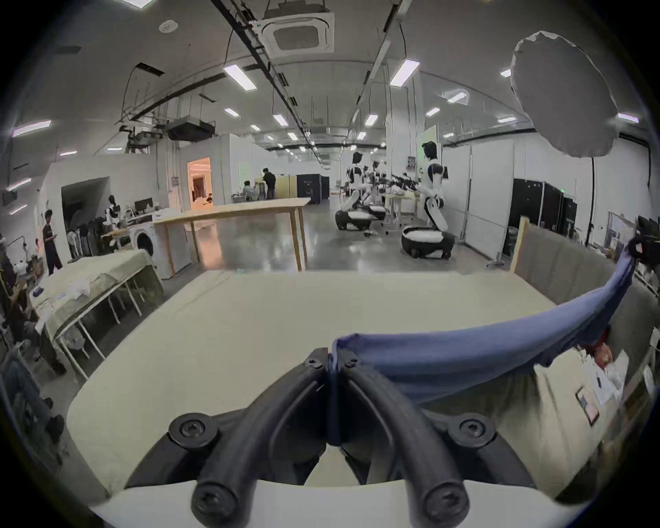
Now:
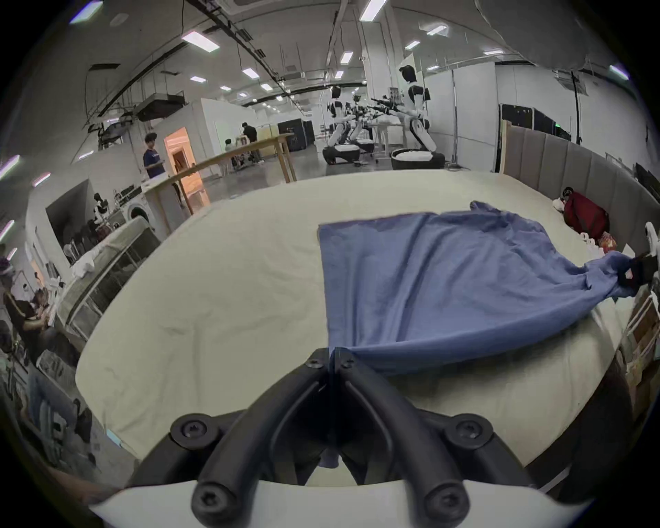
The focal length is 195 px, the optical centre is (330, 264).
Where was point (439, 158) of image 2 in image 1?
[449, 239]
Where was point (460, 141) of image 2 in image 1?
[470, 218]
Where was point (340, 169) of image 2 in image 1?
[350, 235]
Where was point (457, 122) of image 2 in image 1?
[469, 197]
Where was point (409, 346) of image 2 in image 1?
moved
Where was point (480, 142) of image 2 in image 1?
[490, 222]
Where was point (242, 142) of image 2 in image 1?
[260, 188]
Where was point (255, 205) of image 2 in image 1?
[262, 298]
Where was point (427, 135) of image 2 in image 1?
[440, 215]
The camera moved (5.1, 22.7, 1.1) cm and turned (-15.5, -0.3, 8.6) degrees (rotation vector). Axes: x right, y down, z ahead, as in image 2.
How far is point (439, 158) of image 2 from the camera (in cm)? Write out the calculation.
Match in image 1: (449, 239)
Lens distortion: too large to triangulate
Estimated depth ~ 201.3 cm
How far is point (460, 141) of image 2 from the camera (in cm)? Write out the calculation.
Match in image 1: (470, 218)
Lens distortion: too large to triangulate
Estimated depth ~ 232.4 cm
